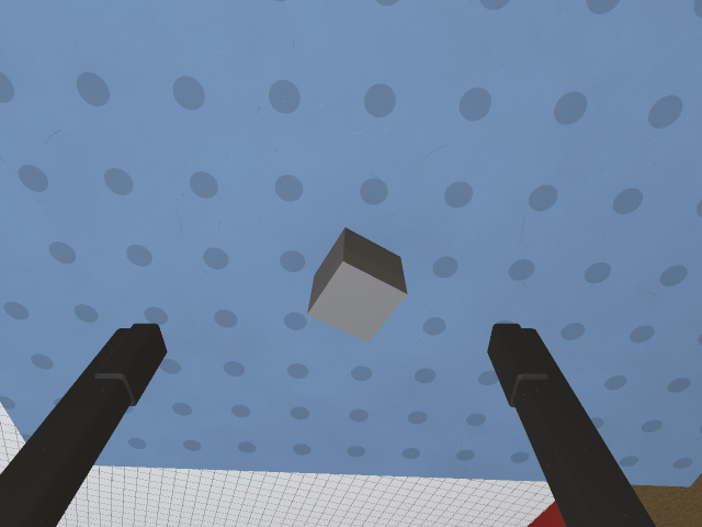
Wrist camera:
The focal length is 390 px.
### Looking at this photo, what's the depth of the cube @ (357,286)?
155 millimeters

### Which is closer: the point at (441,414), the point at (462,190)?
The point at (462,190)

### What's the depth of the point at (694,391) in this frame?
224 millimeters

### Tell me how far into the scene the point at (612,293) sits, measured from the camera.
190 millimeters

